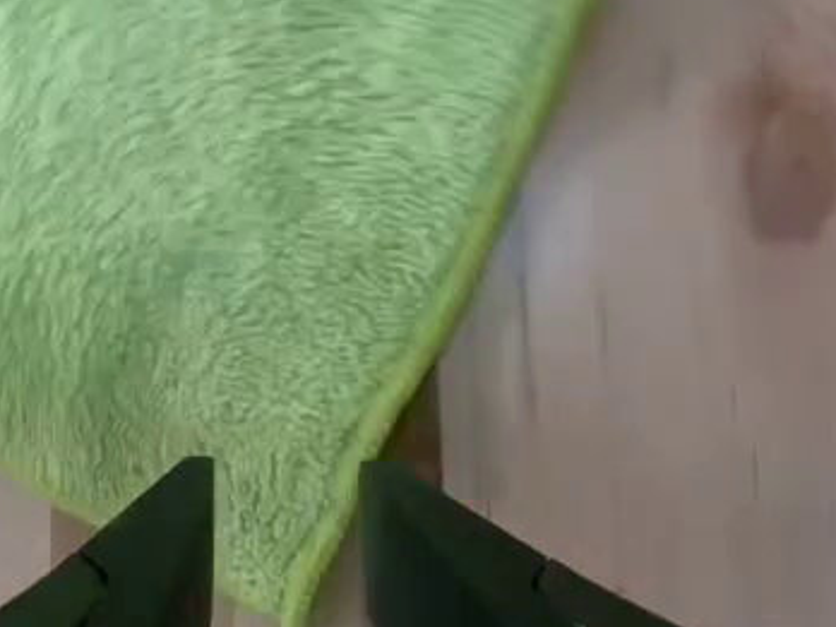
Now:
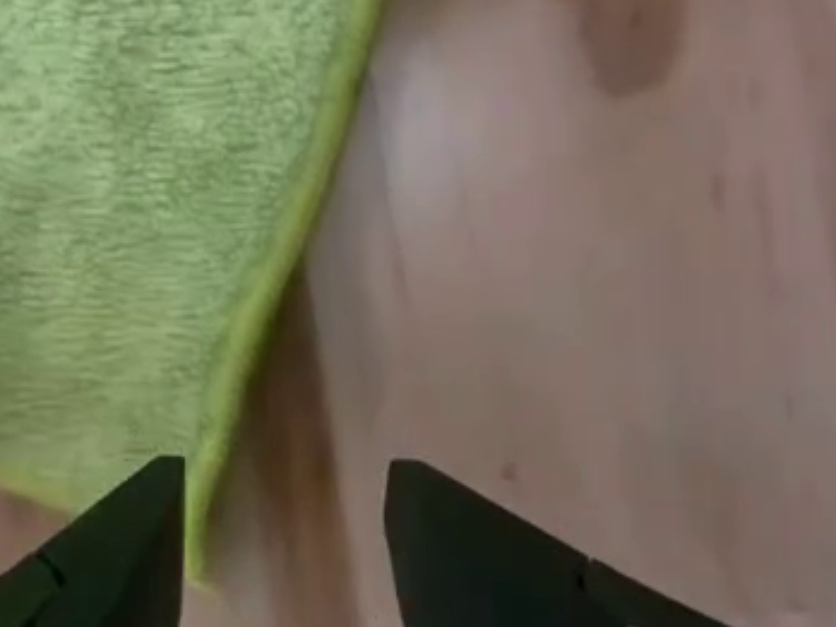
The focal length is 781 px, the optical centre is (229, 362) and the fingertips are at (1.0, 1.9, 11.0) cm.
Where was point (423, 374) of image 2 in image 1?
[545, 485]
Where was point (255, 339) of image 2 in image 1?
[384, 431]
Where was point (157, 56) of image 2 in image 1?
[318, 149]
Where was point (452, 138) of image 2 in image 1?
[597, 264]
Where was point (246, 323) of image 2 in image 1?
[377, 414]
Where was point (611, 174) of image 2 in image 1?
[756, 315]
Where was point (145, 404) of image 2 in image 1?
[268, 479]
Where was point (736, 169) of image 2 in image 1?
out of view
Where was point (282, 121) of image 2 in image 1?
[433, 226]
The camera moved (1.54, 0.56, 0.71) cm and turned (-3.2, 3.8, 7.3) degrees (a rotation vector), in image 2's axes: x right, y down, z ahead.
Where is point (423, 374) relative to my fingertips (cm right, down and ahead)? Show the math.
In image 1: (545, 485)
Lens distortion: small
Corrected for the turn = (545, 485) rotated by (3.2, -3.8, -7.3) degrees = (495, 402)
Parallax in x = 495 - 423 = 72 px
Pixels from centre = 495 - 229 = 266 px
Depth = (focal length * move right - pixels from centre * move ahead) / parallax = (781 * 1.54 - 266 * 0.71) / 72 = (1202.74 - 188.86) / 72 = 1013.88 / 72 = 14.1 cm
Right of the camera = (x - centre x) * depth / focal length = (423 - 229) * 14.1 / 781 = 3.5 cm
Down from the camera = (y - centre y) * depth / focal length = (374 - 362) * 14.1 / 781 = 0.2 cm
From the fingertips = (right, down, depth) - fingertips = (3.5, 0.2, 14.1) - (1.0, 1.9, 11.0) = (2.5, -1.7, 3.1) cm
If I closed now, would that point be between the fingertips? no
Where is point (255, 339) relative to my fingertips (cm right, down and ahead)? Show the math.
In image 1: (384, 431)
Lens distortion: small
Corrected for the turn = (384, 431) rotated by (3.2, -3.8, -7.3) degrees = (335, 370)
Parallax in x = 335 - 255 = 80 px
Pixels from centre = 335 - 229 = 106 px
Depth = (focal length * move right - pixels from centre * move ahead) / parallax = (781 * 1.54 - 106 * 0.71) / 80 = (1202.74 - 75.26) / 80 = 1127.48 / 80 = 14.1 cm
Right of the camera = (x - centre x) * depth / focal length = (255 - 229) * 14.1 / 781 = 0.5 cm
Down from the camera = (y - centre y) * depth / focal length = (339 - 362) * 14.1 / 781 = -0.4 cm
From the fingertips = (right, down, depth) - fingertips = (0.5, -0.4, 14.1) - (1.0, 1.9, 11.0) = (-0.5, -2.3, 3.1) cm
If I closed now, would that point be between the fingertips? no
